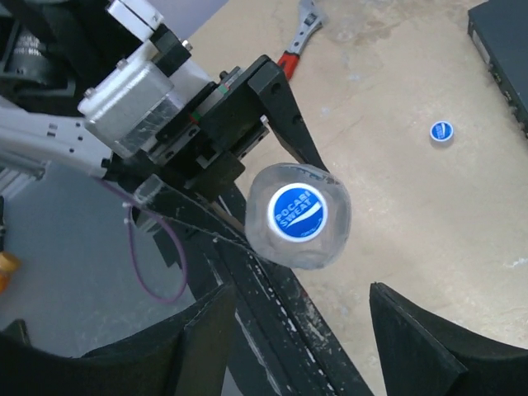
Which of the red-handled wrench @ 313,18 and the blue-and-white bottle cap @ 298,209 is at the greater distance from the camera?

The red-handled wrench

Not the length, the width: how wide is the blue-and-white bottle cap @ 298,209? No need to be exact.

~30 mm

